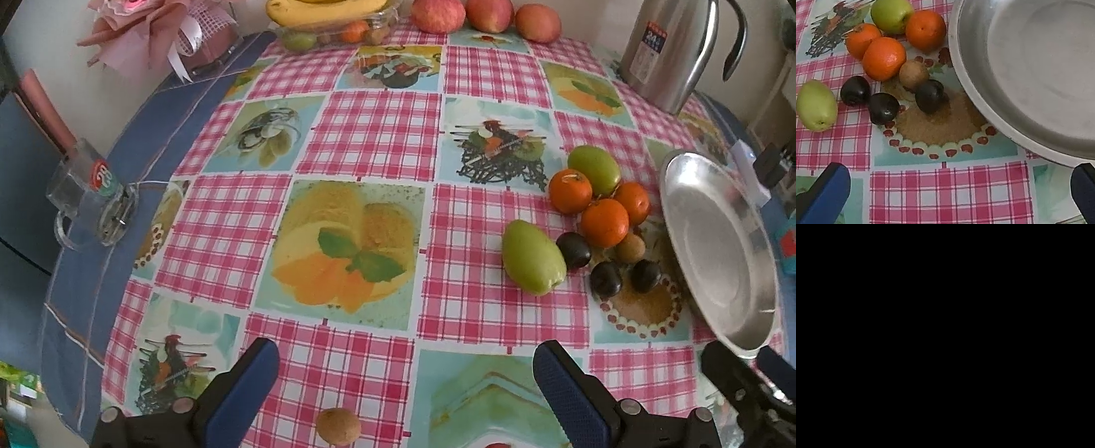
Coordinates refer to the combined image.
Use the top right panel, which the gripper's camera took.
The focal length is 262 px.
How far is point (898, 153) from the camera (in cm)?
20.2
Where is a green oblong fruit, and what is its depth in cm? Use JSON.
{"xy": [815, 105], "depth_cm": 19.8}
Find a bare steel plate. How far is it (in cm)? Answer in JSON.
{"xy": [1066, 53], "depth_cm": 21.9}
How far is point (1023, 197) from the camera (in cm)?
17.1
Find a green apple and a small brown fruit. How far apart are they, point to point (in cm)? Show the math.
Green apple: at (891, 13), depth ≈ 23.1 cm
Small brown fruit: at (913, 75), depth ≈ 20.6 cm
Gap across the image ≈ 6.5 cm
Depth gap = 23.1 − 20.6 = 2.5 cm
Distance = √(gap across the image² + depth gap²) = √(6.5² + 2.5²) = 7.0 cm
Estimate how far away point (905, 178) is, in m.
0.192
